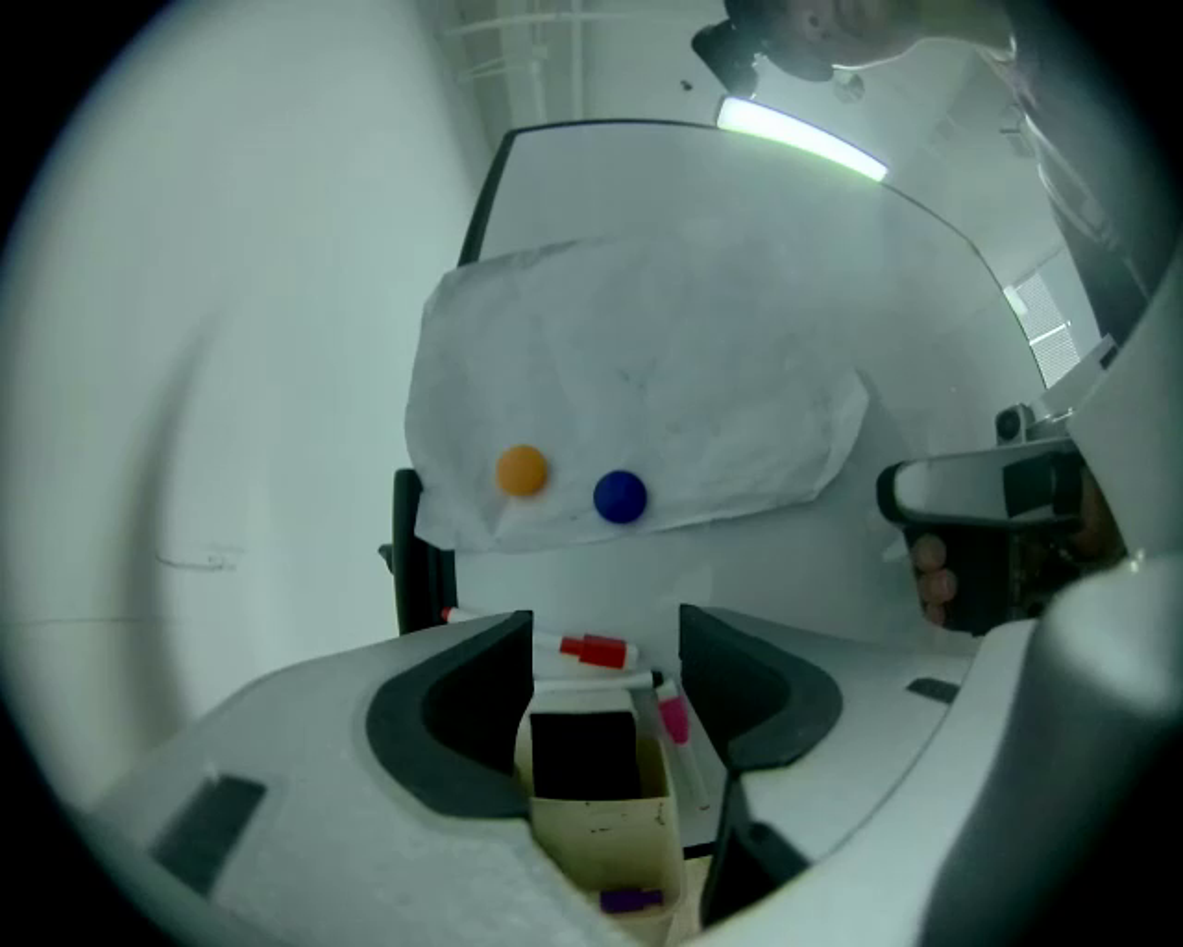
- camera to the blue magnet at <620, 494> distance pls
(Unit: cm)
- 15.0 centimetres
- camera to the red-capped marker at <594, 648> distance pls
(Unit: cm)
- 13.6 centimetres
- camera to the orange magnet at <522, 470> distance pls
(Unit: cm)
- 15.8 centimetres
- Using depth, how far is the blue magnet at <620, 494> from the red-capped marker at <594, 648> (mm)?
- 84 millimetres
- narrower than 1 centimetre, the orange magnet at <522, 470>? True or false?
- false
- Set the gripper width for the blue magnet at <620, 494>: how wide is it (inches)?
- 1.1 inches
